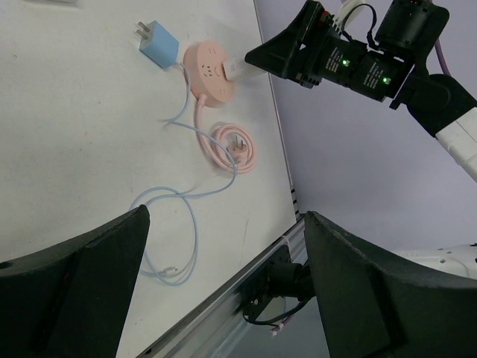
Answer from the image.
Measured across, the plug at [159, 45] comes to 0.056 m.
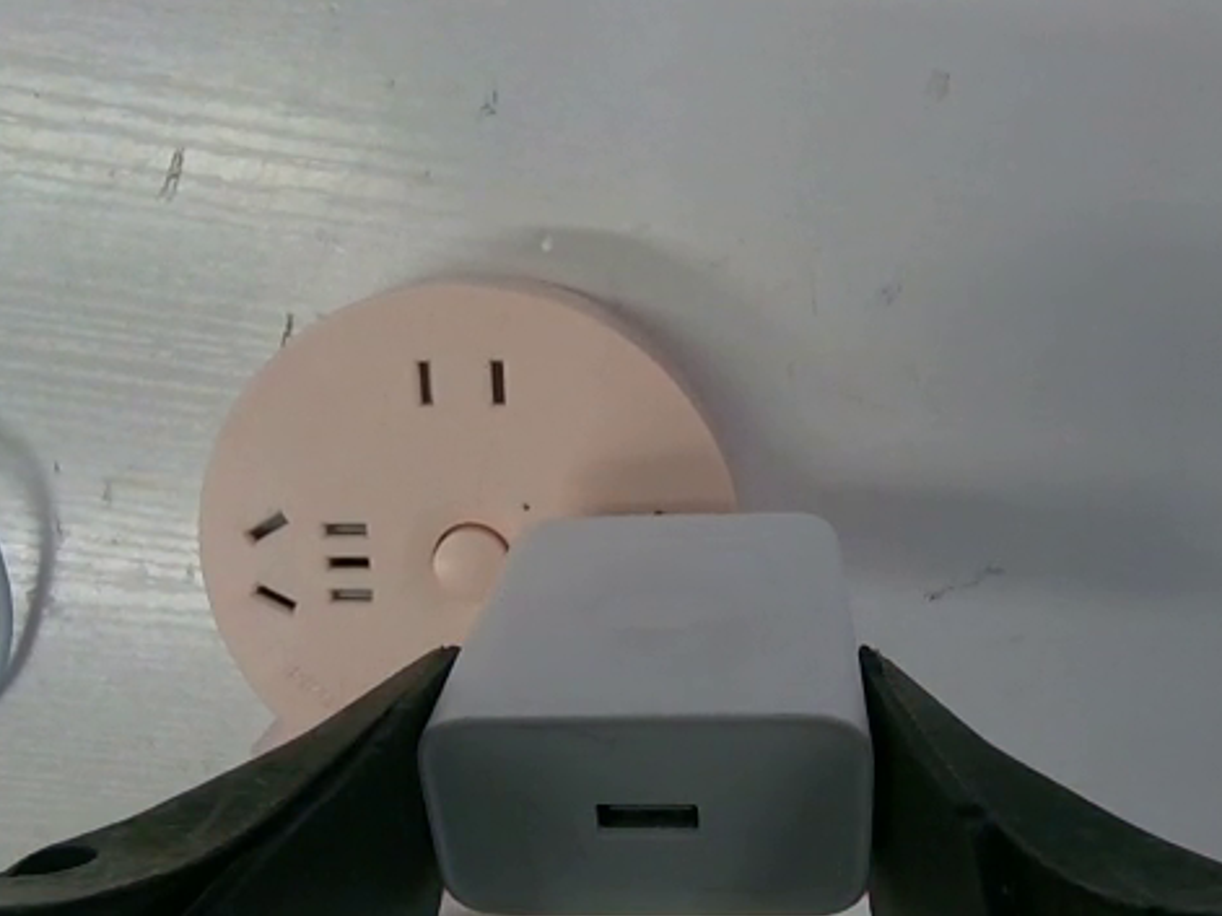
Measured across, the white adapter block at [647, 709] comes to 0.049 m.
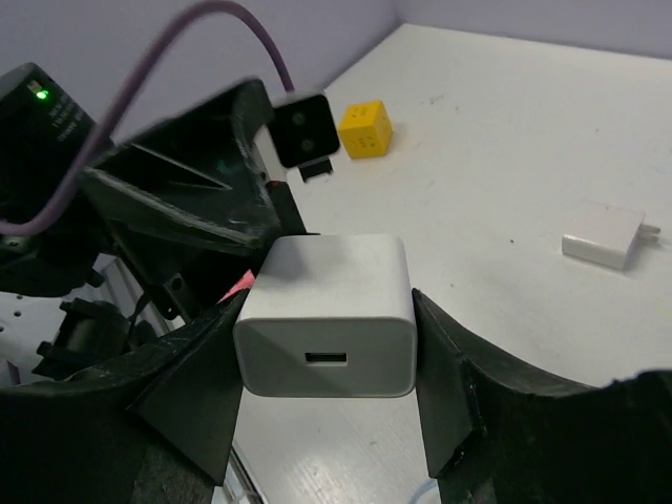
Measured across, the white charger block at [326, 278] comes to 0.049 m.
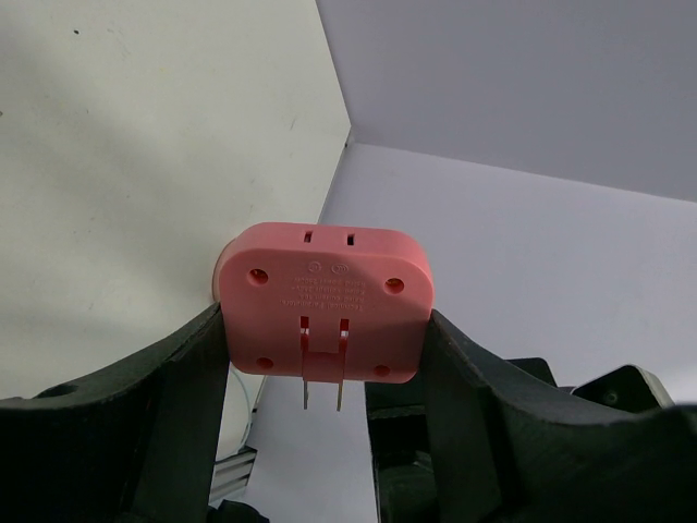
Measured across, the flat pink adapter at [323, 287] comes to 0.062 m.
